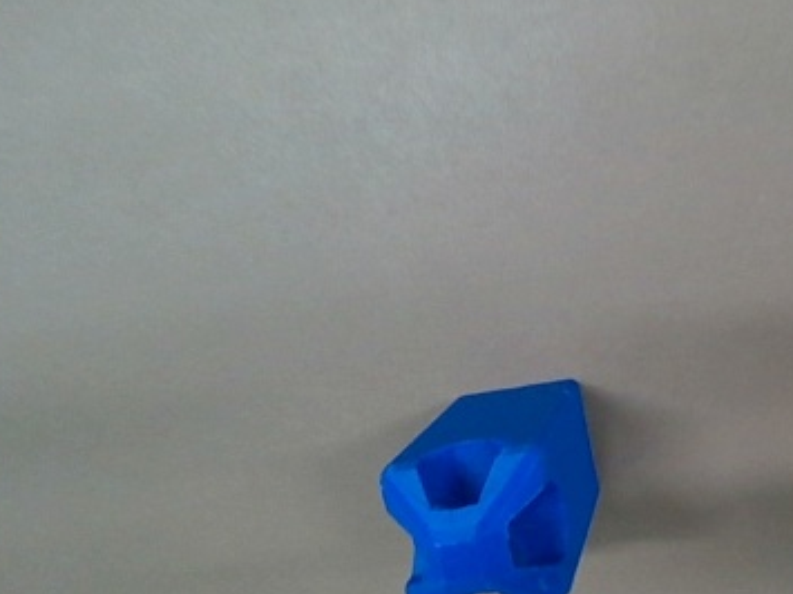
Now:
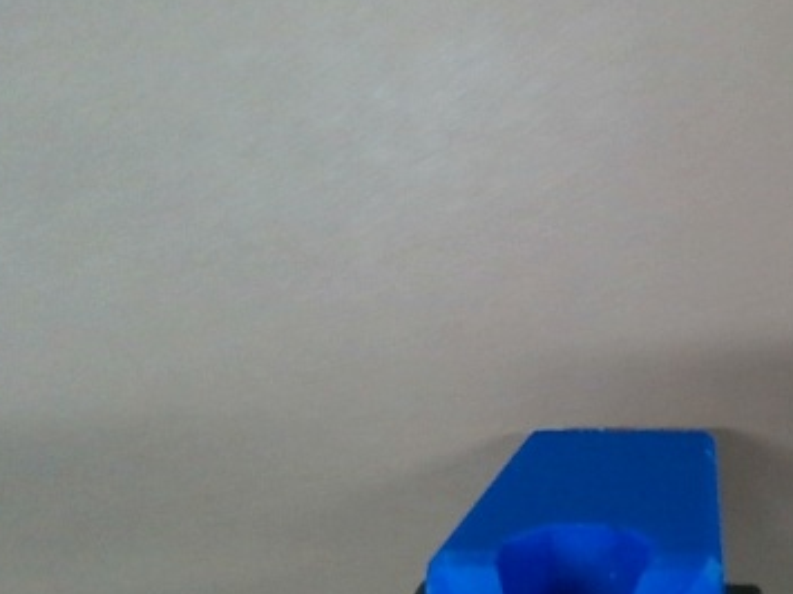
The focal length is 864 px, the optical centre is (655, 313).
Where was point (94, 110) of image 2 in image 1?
[169, 107]
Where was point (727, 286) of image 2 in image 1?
[640, 231]
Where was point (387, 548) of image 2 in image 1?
[396, 428]
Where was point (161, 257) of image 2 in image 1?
[222, 216]
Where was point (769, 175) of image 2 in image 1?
[669, 148]
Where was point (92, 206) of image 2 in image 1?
[169, 179]
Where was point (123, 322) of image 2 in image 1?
[196, 265]
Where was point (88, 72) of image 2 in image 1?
[163, 78]
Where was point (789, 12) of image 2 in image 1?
[682, 27]
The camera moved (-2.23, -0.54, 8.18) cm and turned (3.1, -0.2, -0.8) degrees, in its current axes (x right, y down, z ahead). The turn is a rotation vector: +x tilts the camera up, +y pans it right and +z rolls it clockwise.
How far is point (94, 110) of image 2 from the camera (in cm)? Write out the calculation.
Match in image 1: (169, 107)
Lens distortion: small
Without the rotation = (169, 107) rotated by (-3.1, 0.2, 0.8) degrees = (181, 150)
Parallax in x = 181 - 94 = 87 px
Pixels from centre = 181 - 655 = -474 px
Depth = (focal length * move right - pixels from centre * move ahead) / parallax = (864 * (-2.23) - (-474) * 8.18) / 87 = (-1926.72 - (-3877.32)) / 87 = 1950.6 / 87 = 22.4 cm
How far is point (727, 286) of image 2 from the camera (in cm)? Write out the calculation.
Match in image 1: (640, 231)
Lens distortion: small
Without the rotation = (640, 231) rotated by (-3.1, 0.2, 0.8) degrees = (644, 278)
Parallax in x = 644 - 727 = -83 px
Pixels from centre = 644 - 655 = -11 px
Depth = (focal length * move right - pixels from centre * move ahead) / parallax = (864 * (-2.23) - (-11) * 8.18) / (-83) = (-1926.72 - (-89.98)) / (-83) = -1836.74 / (-83) = 22.1 cm
